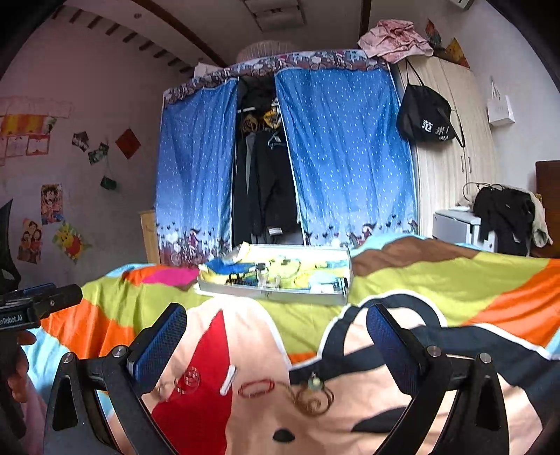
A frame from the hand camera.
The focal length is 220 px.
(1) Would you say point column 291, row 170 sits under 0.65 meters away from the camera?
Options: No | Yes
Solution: No
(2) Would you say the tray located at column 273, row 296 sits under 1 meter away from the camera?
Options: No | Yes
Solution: Yes
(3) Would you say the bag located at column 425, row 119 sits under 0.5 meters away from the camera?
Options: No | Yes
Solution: No
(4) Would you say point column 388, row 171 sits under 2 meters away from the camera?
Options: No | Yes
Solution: Yes
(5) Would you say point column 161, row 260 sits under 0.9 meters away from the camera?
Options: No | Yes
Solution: No
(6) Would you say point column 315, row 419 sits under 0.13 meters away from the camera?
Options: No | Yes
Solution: No
